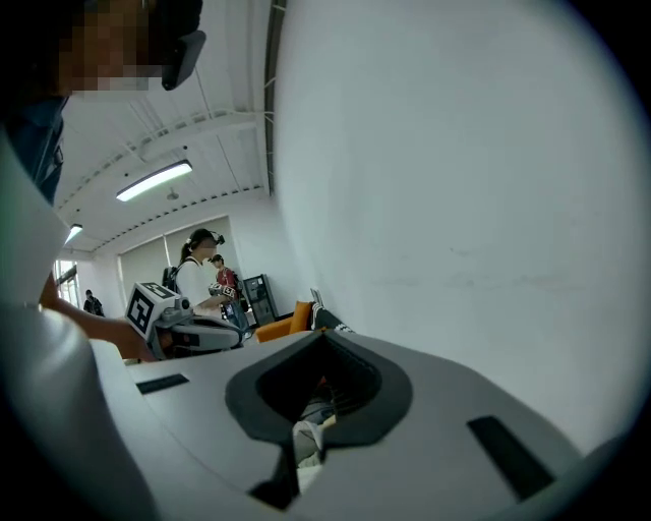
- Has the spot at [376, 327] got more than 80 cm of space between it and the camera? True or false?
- false
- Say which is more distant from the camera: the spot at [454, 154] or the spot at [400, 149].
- the spot at [400, 149]
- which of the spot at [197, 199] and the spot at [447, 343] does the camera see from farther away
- the spot at [197, 199]
